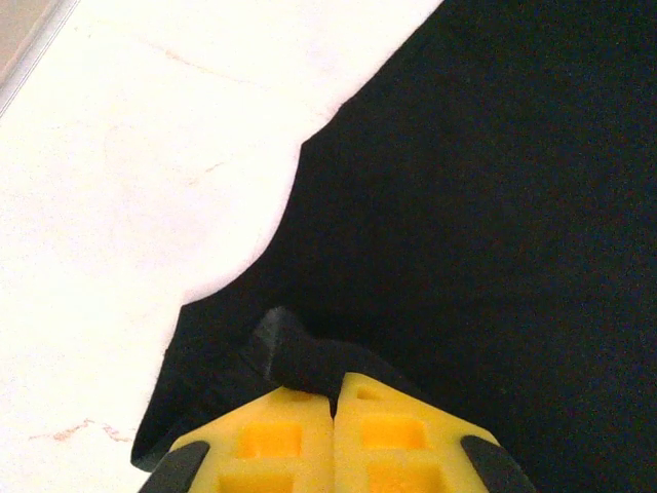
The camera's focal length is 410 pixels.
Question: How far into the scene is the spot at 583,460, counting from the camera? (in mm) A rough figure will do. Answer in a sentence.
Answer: The estimated depth of the spot at 583,460 from the camera is 226 mm.

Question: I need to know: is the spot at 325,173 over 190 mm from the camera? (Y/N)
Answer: Y

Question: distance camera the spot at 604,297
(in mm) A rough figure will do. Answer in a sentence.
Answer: In this image, the depth of the spot at 604,297 is roughly 225 mm.

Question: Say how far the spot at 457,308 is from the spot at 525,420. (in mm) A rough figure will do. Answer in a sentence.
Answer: The vector from the spot at 457,308 to the spot at 525,420 has a length of 74 mm.

